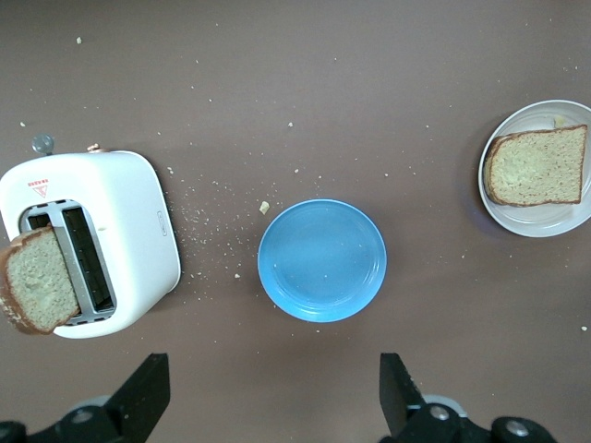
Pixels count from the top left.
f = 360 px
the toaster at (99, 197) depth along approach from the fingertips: 9.6 in
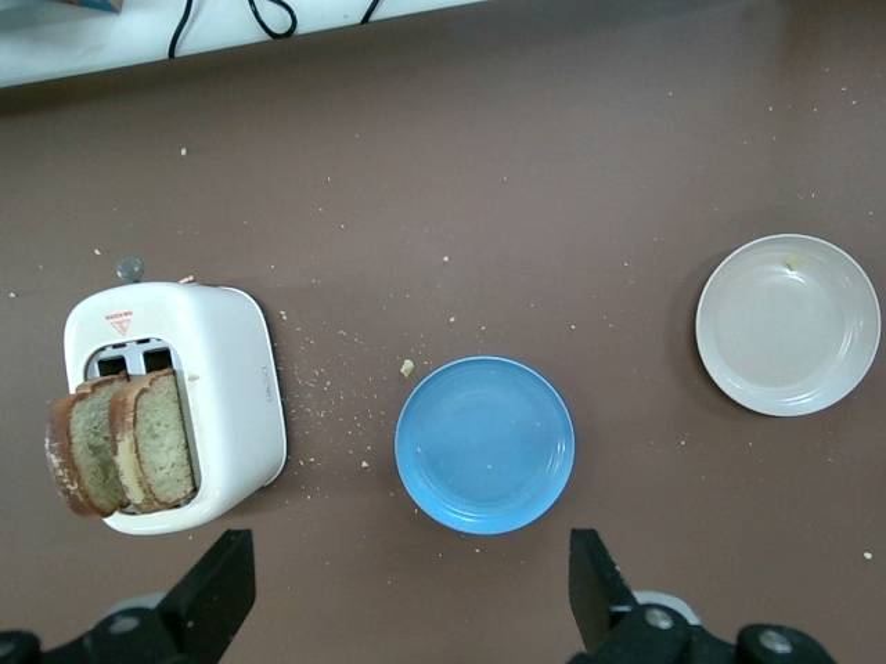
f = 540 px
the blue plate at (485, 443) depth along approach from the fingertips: 17.1 in
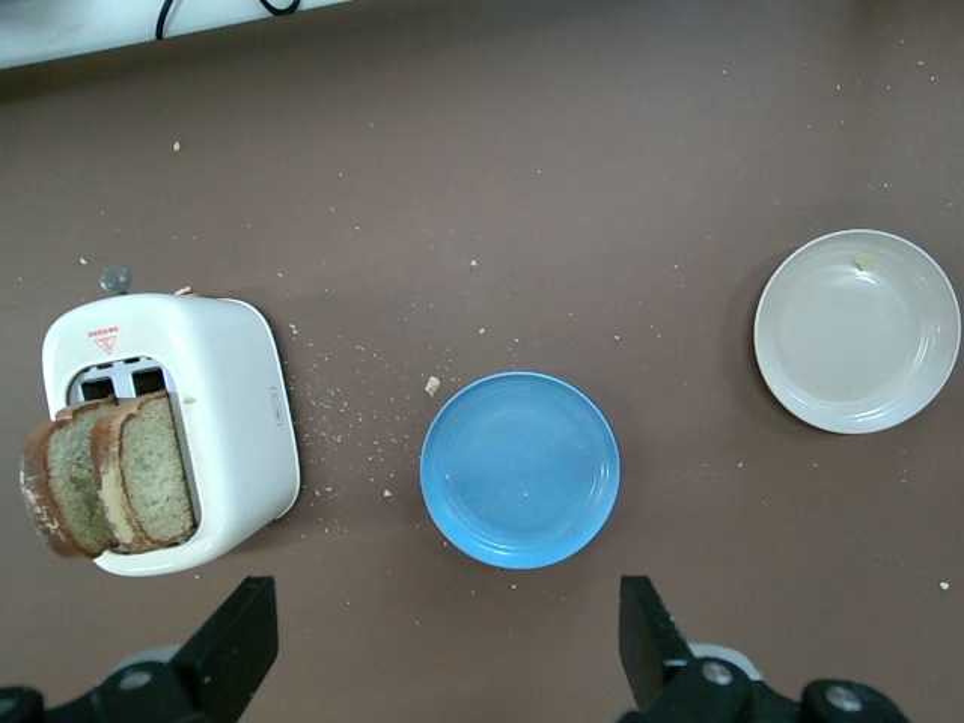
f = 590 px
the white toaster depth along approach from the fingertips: 11.8 in
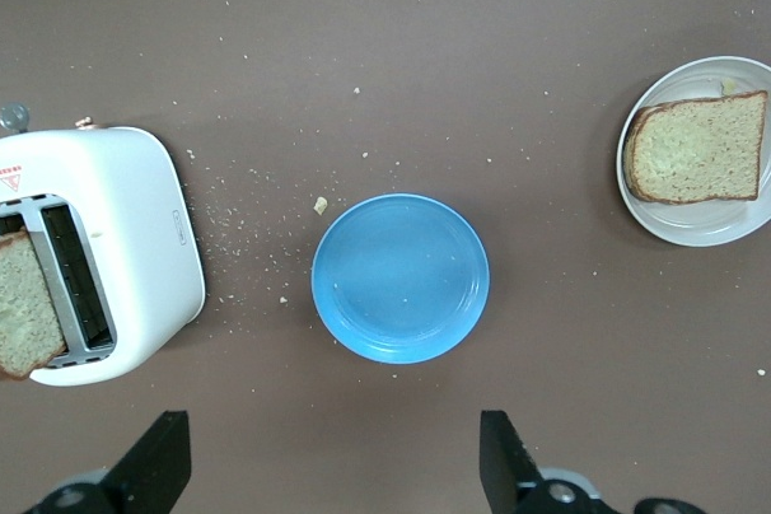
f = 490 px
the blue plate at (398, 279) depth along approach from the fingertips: 15.8 in
